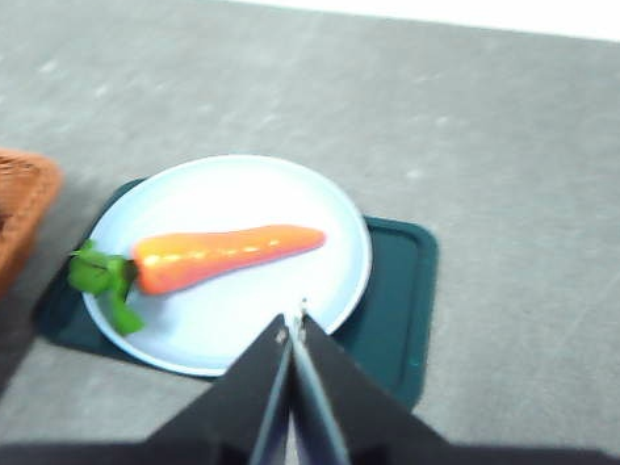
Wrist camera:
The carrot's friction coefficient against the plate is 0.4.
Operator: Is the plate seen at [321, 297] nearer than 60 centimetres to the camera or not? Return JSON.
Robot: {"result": true}
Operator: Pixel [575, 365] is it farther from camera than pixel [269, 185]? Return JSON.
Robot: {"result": false}
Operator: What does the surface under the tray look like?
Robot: It is grey and mottled, with lighter patches.
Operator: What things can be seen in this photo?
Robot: There is a carrot with a green top, a pale plate, a dark green tray, part of an orange-brown object at the left edge, and the dark gripper at the bottom, all over a grey surface.
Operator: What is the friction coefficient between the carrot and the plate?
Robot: 0.4
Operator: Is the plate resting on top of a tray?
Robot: Yes, the plate is resting on a tray.
